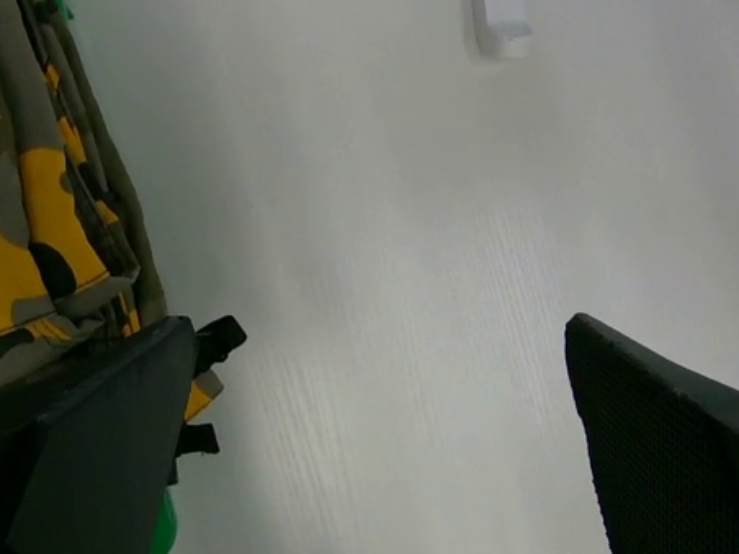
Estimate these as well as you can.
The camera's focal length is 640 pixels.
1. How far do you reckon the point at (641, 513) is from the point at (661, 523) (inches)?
0.3 inches
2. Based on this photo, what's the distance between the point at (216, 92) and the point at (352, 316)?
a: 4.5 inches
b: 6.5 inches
b
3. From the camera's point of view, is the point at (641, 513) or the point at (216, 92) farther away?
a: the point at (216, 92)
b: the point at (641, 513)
a
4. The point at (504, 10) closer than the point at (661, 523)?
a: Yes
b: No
b
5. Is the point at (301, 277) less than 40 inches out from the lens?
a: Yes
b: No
a
